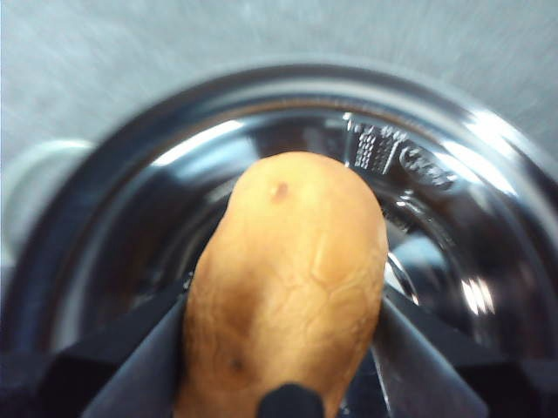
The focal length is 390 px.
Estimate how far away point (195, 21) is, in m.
0.359
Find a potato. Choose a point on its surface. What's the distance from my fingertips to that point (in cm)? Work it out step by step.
Where the fingertips would meet: at (285, 283), depth: about 13.4 cm
Potato: at (286, 282), depth: about 8.6 cm
Forward = object depth - fingertip depth = 8.6 - 13.4 = -4.8 cm
Right of the fingertips: about 0.0 cm
Down from the fingertips: about -0.9 cm
Total distance = sqrt(forward^2 + right^2 + down^2) = sqrt((-4.8)^2 + 0.0^2 + (-0.9)^2) = 4.9 cm
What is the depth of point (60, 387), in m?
0.062
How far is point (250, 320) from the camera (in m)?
0.086
